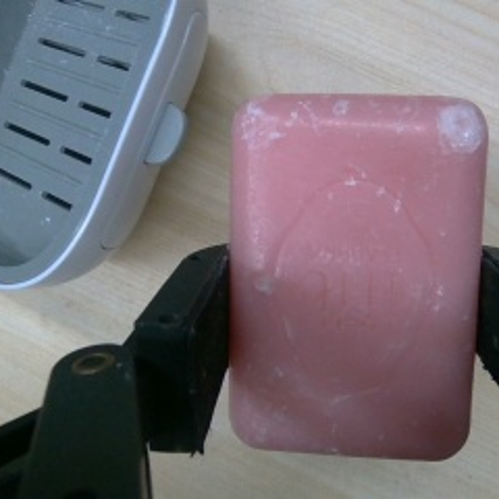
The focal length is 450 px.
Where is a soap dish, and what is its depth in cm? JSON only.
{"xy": [59, 129], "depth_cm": 15.6}
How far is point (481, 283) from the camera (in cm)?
9.3
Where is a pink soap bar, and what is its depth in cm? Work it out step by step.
Pixel: (358, 175)
Endpoints: (349, 454), (361, 97)
Size in the image = sqrt((361 - 349)**2 + (454 - 97)**2) = 357 px
True size ~ 7.0 cm
Distance from the camera = focal length * true size / size in the image = 450 * 7.0 / 357 = 8.8 cm
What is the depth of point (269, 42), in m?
0.186
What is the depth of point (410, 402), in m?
0.088
